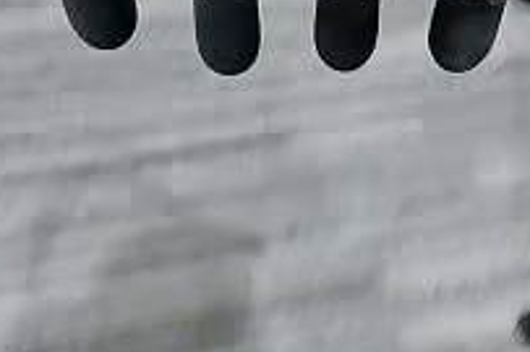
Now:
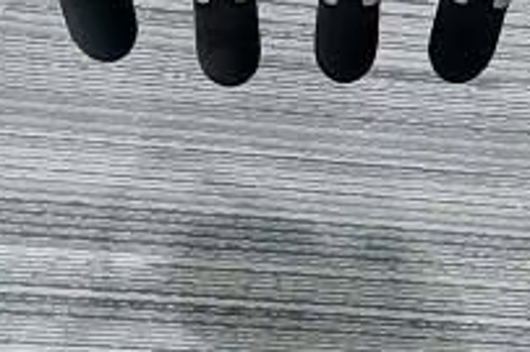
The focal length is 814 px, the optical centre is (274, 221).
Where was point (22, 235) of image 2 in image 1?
out of view
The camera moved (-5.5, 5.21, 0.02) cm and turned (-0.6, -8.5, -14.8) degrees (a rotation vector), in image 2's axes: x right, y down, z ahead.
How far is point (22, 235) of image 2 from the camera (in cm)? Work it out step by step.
In image 1: out of view, so can't triangulate
Depth by eye ≈ 56.9 cm
